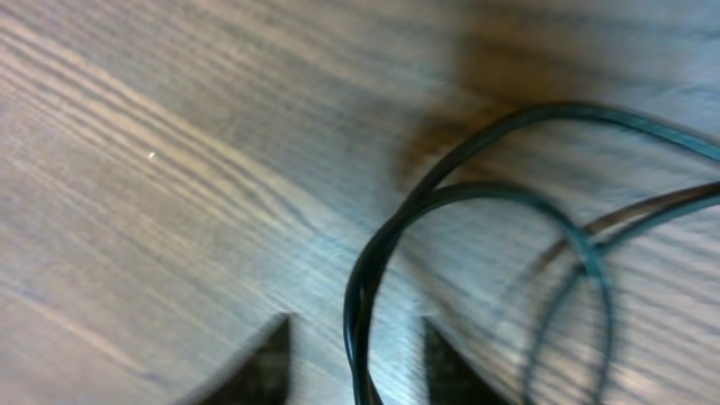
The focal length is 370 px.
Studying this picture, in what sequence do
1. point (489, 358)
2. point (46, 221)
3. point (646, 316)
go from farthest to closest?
point (46, 221)
point (489, 358)
point (646, 316)

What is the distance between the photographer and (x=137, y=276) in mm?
183

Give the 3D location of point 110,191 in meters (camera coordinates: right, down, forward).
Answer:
(-0.115, -0.005, 0.166)

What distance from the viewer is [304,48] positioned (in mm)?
113

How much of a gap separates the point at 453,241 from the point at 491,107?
4.5cm

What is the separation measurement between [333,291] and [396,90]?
0.267 ft

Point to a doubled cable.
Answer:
(473, 192)

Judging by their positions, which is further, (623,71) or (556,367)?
(556,367)

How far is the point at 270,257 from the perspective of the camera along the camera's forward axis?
15.0 centimetres

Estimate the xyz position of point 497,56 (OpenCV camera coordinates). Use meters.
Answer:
(0.037, -0.039, 0.097)

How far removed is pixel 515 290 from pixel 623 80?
6.9 cm

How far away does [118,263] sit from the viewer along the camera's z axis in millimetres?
184

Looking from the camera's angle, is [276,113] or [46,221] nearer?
[276,113]

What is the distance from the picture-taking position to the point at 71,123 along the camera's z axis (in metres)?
0.16

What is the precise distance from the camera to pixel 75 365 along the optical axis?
242mm

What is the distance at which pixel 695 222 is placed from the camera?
98 mm

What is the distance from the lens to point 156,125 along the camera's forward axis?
142mm

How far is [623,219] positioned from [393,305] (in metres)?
0.08
